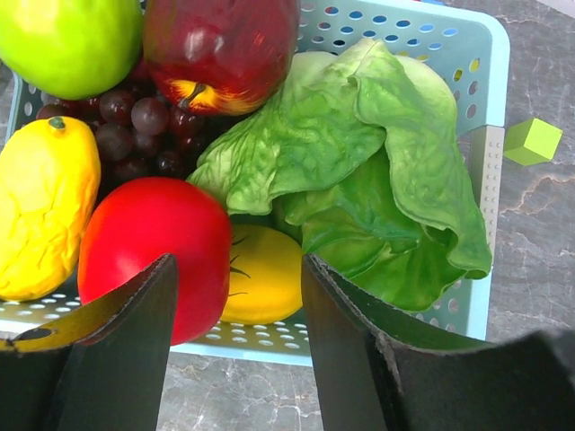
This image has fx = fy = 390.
Input: What's the approach-axis offset to the lettuce from the fingertips? I need it in m. Leave out the unit.
Output: 0.035
Input: Relative to my fingertips, how far to the side is the basket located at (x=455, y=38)? I need it in m.
Output: 0.131 right
Input: Which side of the fingers is the lettuce on, and how far over? I need it in m.
Output: 0.042 right
